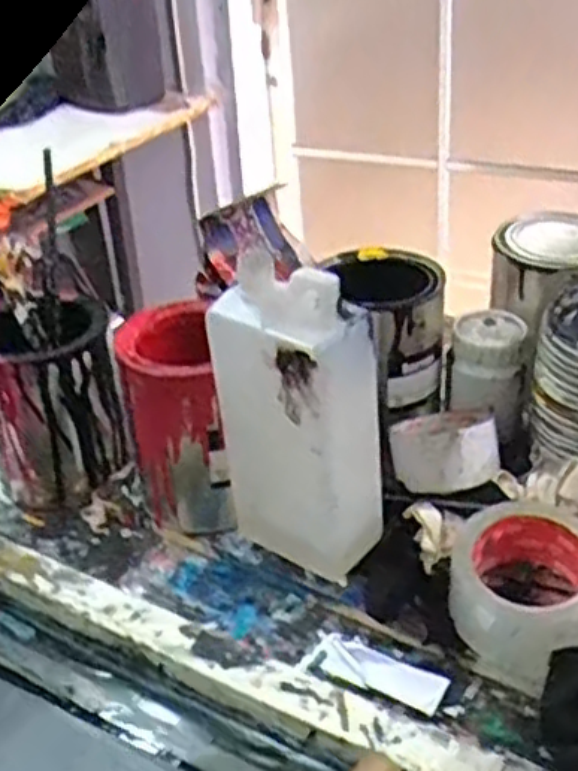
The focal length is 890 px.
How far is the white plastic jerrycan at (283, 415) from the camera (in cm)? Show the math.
Opposite edges: (268, 253), (319, 576)
True span ≈ 22.1 cm
Span in the image = √((319 − 268)² + (576 − 253)²) = 327 px
Distance from the camera = focal length × true span ÷ span in the image = 890 × 22.1 ÷ 327 = 60.1 cm
